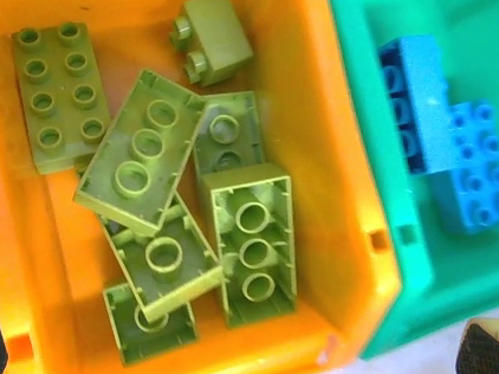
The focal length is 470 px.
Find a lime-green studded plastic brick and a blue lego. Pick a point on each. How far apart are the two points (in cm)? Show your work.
Lime-green studded plastic brick: at (63, 98), depth: about 18.4 cm
Blue lego: at (473, 197), depth: about 22.8 cm
Offset across the image: about 19.1 cm
Depth offset = 22.8 - 18.4 = 4.4 cm
Distance = sqrt(offset across the image^2 + depth offset^2) = sqrt(19.1^2 + 4.4^2) = 19.6 cm
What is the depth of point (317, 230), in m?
0.180
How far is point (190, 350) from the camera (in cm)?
18.1
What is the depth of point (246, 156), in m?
0.212
